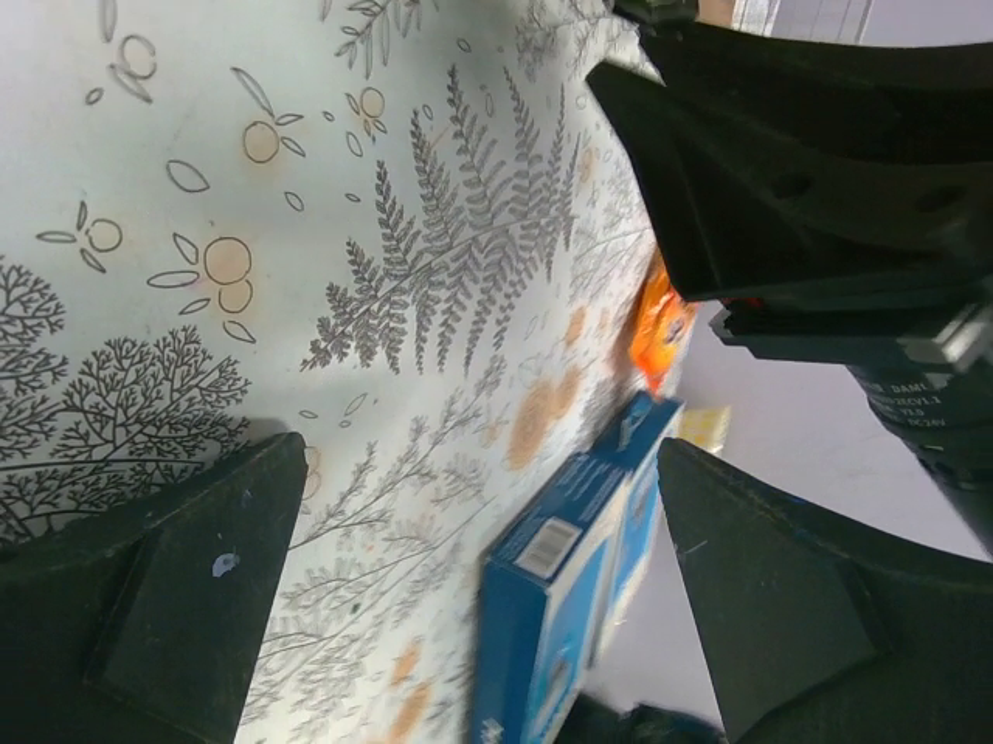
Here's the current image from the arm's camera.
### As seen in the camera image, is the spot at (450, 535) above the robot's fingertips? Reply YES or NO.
NO.

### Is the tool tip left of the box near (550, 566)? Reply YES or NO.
YES.

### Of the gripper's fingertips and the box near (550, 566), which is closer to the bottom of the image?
The box near (550, 566).

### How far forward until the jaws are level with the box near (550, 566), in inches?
1.2 inches.

